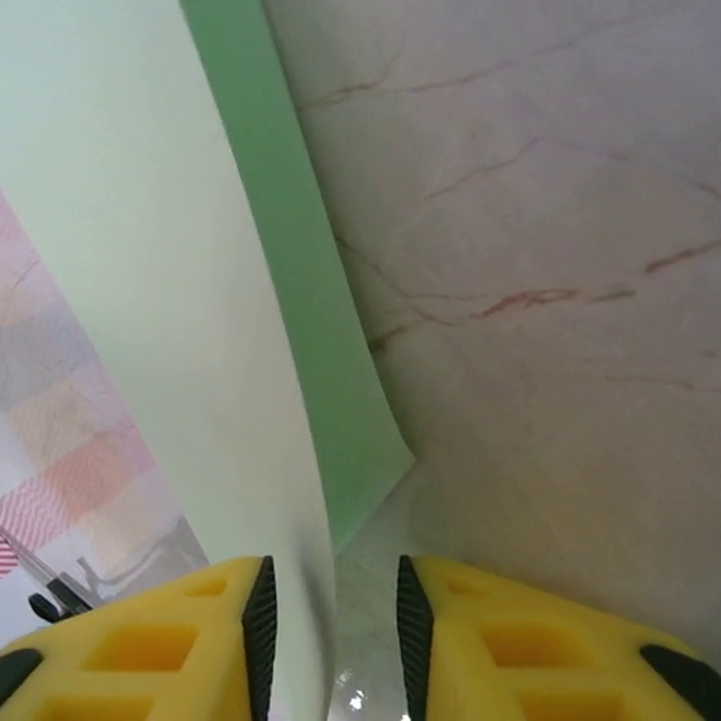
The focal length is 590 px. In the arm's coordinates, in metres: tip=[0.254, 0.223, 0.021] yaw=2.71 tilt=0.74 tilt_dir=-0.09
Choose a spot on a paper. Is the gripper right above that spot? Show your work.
Paper: pixel (81, 98)
Where the gripper would land: (390, 526)
Gap right in the image ≈ -0.056 m
Gap up in the image ≈ 0.062 m
Image right, in the arm's axes = (cos(yaw), sin(yaw)) = (cos(2.71), sin(2.71)) = (-0.908, 0.418)
Image up, in the arm's axes = (-sin(yaw), cos(yaw)) = (-0.418, -0.908)
Move = gap right × image right + gap up × image up = -0.056 × (-0.908, 0.418) + 0.062 × (-0.418, -0.908) = (0.025, -0.080) m
Goal = tip + move = (0.254, 0.223) + (0.025, -0.080) = (0.279, 0.143) m
Length of the move = √(0.025² + (-0.080)²) = 0.084 m
Lined up (within 0.02 m)? 0.084 ≥ 0.02, so no
